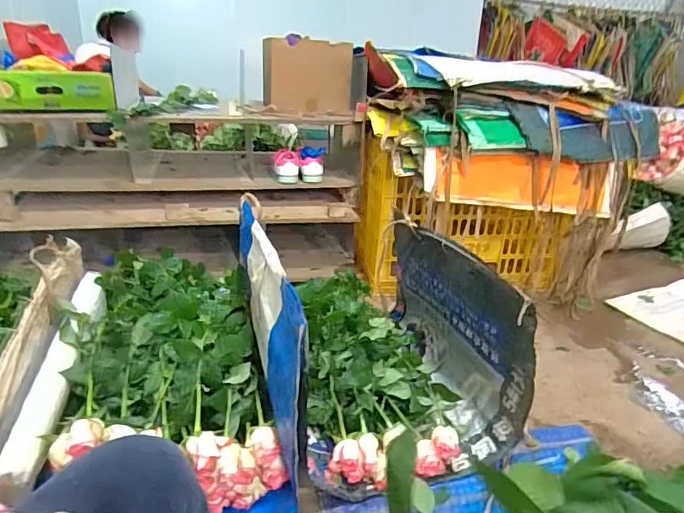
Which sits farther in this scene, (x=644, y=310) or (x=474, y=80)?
(x=644, y=310)

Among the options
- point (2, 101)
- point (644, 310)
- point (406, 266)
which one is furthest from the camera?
point (644, 310)

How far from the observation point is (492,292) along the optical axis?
2.922 ft

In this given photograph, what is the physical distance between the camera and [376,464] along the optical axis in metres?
0.84

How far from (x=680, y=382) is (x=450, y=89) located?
3.505 ft

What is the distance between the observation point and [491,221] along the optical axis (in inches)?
71.43

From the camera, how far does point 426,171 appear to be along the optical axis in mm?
1603

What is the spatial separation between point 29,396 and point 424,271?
2.759 ft

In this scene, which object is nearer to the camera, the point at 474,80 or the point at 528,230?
the point at 474,80

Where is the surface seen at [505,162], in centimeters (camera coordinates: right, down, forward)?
(50.5, -28.9, 152.1)

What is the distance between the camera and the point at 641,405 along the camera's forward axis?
4.222ft

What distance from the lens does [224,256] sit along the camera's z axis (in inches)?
71.43

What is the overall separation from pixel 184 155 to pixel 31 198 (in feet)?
2.29

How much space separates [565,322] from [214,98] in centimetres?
157.8

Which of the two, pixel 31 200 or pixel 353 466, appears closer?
pixel 353 466

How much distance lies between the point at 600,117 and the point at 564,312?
677mm

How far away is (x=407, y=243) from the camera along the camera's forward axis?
49.36 inches

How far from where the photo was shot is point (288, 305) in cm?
72.7

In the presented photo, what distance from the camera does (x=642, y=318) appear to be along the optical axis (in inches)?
69.44

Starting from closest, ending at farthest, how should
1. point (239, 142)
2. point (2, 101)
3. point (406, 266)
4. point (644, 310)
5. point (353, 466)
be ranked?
point (353, 466), point (406, 266), point (2, 101), point (644, 310), point (239, 142)

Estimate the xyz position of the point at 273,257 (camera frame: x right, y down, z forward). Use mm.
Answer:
(-123, 2, 876)

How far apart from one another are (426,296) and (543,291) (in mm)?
881

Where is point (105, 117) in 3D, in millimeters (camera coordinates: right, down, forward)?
(-724, -424, 1503)
